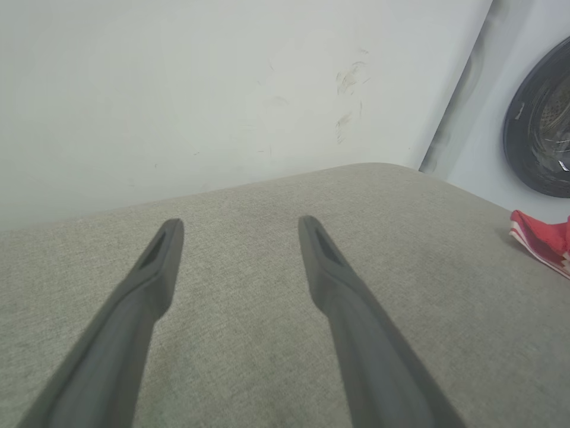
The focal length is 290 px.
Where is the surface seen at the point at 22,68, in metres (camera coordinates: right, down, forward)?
(-0.294, -0.164, 0.285)

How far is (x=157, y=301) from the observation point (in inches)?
3.10

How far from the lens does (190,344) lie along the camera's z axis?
156 millimetres

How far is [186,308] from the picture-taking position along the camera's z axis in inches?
6.93

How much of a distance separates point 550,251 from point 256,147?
1.437 feet

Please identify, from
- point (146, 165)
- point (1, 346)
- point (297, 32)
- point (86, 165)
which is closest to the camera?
point (1, 346)

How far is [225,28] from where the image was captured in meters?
0.411

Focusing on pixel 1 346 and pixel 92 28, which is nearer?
pixel 1 346

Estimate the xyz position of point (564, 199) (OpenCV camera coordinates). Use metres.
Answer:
(0.781, -0.041, 0.856)

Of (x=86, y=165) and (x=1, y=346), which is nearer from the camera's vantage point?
(x=1, y=346)

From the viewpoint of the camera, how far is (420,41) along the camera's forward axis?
2.277 feet

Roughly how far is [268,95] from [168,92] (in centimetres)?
18.3

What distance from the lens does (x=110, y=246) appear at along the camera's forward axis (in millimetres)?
214

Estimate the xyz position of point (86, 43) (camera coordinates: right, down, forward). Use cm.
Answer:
(-23.6, -20.4, 31.2)

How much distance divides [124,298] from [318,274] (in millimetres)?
51

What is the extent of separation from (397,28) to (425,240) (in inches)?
21.61

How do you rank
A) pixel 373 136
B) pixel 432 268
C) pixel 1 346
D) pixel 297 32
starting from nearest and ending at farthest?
pixel 1 346, pixel 432 268, pixel 297 32, pixel 373 136

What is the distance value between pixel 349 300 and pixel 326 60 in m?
0.584

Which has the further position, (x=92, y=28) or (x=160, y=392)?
(x=92, y=28)

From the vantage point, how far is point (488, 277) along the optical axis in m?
0.265

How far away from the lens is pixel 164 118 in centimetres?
41.6

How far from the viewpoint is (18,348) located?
13.4cm

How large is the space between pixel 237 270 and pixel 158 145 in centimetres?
30.8
